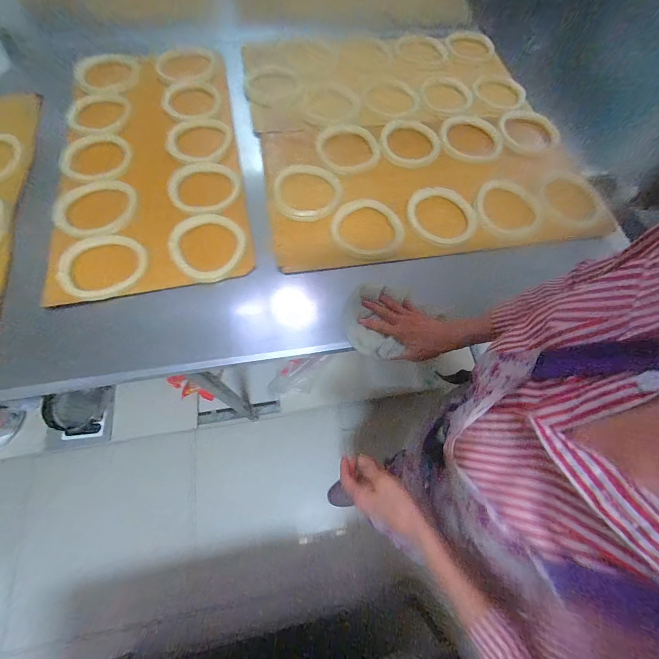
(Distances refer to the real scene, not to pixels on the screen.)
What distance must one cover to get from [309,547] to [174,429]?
2.419 ft

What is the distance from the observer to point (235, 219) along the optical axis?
26.38 inches

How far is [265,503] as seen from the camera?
1329 mm

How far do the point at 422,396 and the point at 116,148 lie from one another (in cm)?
126.9

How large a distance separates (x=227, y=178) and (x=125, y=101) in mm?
415

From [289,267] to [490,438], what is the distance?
490mm

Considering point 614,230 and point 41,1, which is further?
point 41,1

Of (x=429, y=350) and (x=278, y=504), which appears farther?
(x=278, y=504)

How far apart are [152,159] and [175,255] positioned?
0.431 m

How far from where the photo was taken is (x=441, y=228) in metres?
0.706

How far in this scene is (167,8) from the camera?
100.5 centimetres

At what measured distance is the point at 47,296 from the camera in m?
0.590

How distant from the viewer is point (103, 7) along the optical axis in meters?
0.993

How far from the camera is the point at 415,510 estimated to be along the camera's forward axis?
396mm

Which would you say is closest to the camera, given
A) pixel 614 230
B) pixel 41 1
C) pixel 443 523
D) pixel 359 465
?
pixel 443 523

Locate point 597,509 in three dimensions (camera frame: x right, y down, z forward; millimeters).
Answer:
(160, 108, 184)

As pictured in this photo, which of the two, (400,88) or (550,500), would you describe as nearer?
(550,500)

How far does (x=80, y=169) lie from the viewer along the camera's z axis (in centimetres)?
74.4

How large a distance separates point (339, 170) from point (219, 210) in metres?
0.317

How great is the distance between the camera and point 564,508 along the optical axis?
0.708 feet

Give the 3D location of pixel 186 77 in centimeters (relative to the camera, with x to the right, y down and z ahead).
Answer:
(-40.2, -71.0, 86.8)

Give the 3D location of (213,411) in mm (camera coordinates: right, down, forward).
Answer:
(-448, 316, 1186)

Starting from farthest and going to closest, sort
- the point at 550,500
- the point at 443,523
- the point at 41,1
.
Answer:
the point at 41,1 > the point at 443,523 > the point at 550,500
